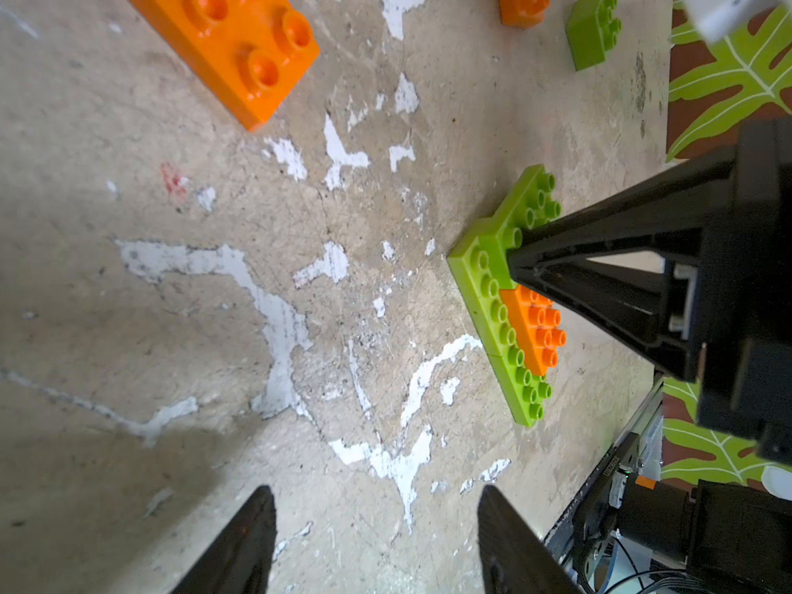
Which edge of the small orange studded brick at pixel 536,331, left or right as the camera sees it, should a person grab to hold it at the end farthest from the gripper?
right
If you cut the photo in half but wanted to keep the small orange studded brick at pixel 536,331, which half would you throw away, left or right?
left
